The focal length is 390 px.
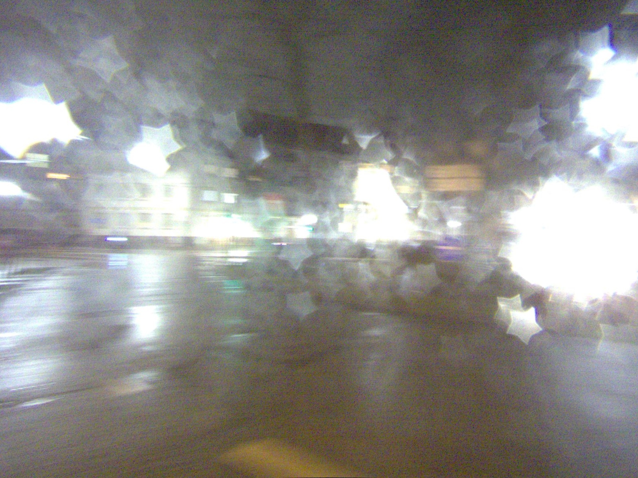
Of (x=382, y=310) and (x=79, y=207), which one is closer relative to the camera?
(x=382, y=310)

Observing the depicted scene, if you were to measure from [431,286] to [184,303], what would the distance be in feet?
17.7

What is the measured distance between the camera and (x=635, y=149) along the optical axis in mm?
9629

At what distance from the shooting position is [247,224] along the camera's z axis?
50832 millimetres

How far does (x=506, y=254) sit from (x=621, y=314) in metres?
3.07

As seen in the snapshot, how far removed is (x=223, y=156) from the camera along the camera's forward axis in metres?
47.4

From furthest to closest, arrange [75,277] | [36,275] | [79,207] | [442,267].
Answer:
[79,207], [36,275], [75,277], [442,267]

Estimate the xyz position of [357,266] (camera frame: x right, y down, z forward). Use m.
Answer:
(1.17, 0.81, 11.88)

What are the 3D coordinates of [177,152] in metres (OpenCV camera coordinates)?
(-15.32, -9.02, 43.12)

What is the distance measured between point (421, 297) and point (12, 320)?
756 centimetres

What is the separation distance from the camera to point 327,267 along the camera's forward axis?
43.3 ft

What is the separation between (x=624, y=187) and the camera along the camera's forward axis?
128 ft

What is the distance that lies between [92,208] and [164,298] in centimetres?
4279

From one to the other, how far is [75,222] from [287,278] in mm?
51735

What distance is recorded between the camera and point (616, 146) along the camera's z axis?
1023cm

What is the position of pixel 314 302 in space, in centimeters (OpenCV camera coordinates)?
(-9, 145, 934)

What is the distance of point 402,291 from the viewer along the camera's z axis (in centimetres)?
892

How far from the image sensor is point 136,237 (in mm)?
44308

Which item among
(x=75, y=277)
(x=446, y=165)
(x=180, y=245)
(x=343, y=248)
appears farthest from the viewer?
(x=180, y=245)

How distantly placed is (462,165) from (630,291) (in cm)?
395

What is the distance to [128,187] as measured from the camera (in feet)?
145

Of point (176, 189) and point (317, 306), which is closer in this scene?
point (317, 306)

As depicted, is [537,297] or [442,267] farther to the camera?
[442,267]
